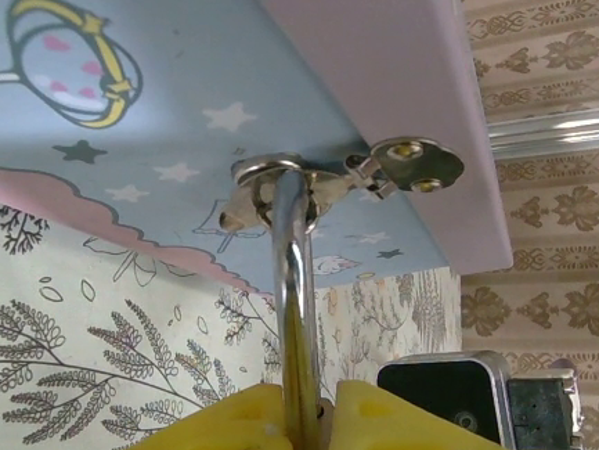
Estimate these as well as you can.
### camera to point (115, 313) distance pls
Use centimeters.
approximately 13.3 cm

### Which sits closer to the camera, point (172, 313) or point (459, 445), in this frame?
point (459, 445)

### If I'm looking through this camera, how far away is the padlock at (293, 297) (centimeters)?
approximately 8.0 cm

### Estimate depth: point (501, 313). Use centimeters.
approximately 71.6 cm

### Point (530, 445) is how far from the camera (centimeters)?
approximately 17.4 cm

